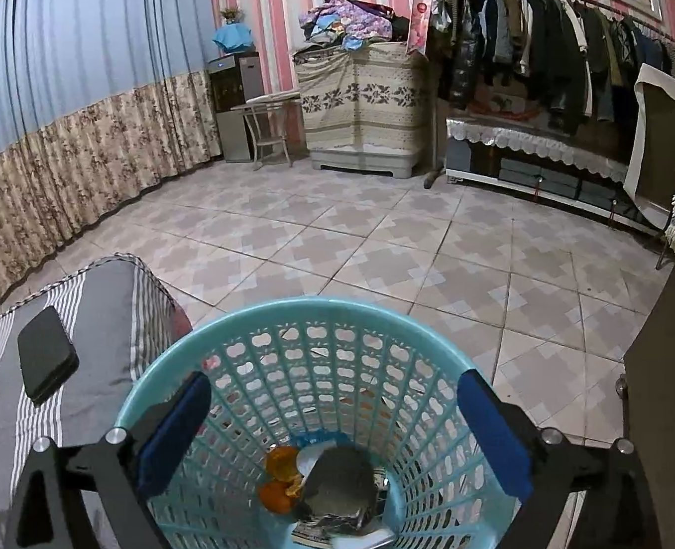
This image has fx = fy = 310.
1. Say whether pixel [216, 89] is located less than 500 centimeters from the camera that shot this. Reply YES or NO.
YES
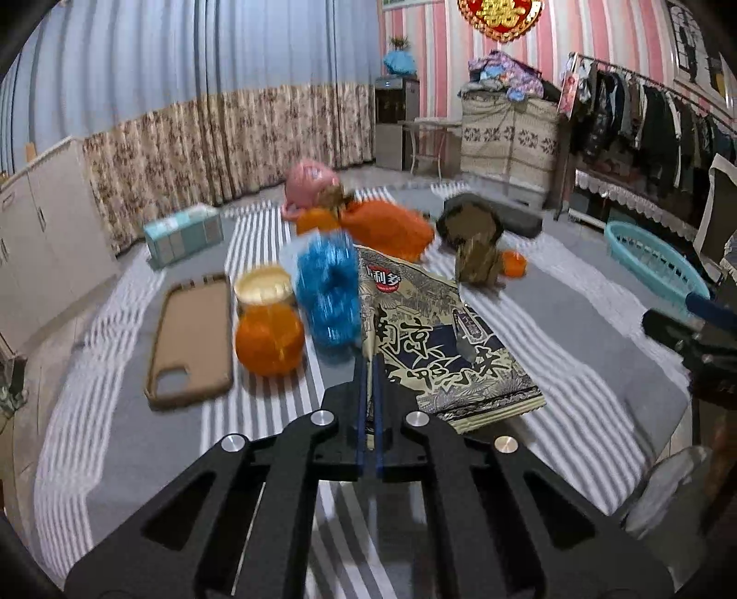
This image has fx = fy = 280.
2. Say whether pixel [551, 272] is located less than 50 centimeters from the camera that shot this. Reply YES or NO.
YES
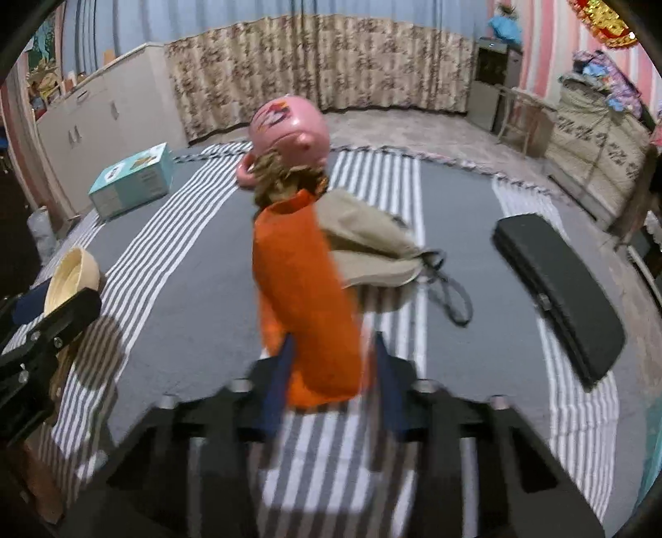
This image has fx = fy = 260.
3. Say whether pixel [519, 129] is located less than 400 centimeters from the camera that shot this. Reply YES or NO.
YES
